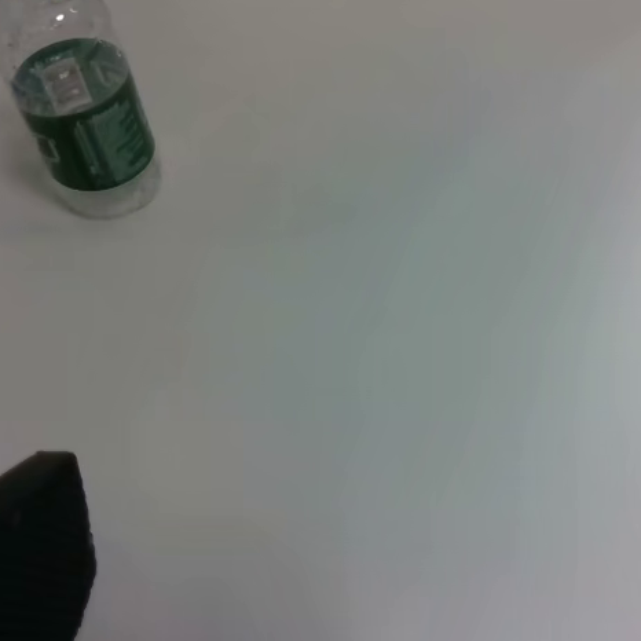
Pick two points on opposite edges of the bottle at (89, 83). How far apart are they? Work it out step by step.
Physical span ≈ 5.1 cm
Opposite edges: (20, 110), (129, 68)
Span in pixels = sqrt((129 - 20)^2 + (110 - 68)^2) = 117 px
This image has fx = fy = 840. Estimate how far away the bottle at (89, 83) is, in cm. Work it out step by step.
Distance from the camera = focal length * physical span / span in pixels = 840 * 5.1 / 117 = 36.6 cm
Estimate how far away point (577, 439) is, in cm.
38.5
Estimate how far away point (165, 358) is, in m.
0.396
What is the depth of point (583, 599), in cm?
33.9
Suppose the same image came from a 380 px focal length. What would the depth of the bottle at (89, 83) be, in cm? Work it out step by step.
Distance from the camera = focal length * physical span / span in pixels = 380 * 5.1 / 117 = 16.6 cm
